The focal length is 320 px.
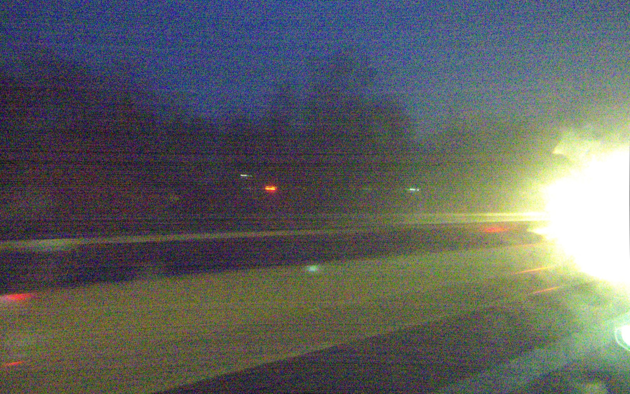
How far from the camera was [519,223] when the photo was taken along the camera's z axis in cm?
884

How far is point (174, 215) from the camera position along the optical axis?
19607 millimetres

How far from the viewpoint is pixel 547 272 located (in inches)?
224

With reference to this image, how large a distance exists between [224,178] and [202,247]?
3011 cm

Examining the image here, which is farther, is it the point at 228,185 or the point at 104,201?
the point at 228,185

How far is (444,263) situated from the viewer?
4403mm

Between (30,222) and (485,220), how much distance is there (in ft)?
68.4

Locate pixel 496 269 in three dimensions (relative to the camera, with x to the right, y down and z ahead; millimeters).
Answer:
(2766, 1046, 4996)

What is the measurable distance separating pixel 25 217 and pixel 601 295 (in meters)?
22.0

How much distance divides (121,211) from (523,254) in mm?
19255

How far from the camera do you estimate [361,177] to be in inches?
1477

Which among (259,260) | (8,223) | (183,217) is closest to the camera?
(259,260)

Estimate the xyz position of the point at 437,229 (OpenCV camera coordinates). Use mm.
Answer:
(2622, 636, 7072)

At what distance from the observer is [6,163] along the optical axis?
22004 millimetres

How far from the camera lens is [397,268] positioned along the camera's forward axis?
3.95 meters

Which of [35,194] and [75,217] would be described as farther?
[35,194]

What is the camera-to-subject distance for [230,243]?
15.5 ft

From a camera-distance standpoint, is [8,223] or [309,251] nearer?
[309,251]

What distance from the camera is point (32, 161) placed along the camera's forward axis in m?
23.1

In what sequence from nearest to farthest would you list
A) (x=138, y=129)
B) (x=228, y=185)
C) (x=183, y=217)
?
(x=183, y=217), (x=138, y=129), (x=228, y=185)

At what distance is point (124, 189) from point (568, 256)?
27517mm

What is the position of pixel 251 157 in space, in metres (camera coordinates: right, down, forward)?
(-8.24, -5.00, 40.16)

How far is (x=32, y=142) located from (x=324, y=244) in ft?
88.4
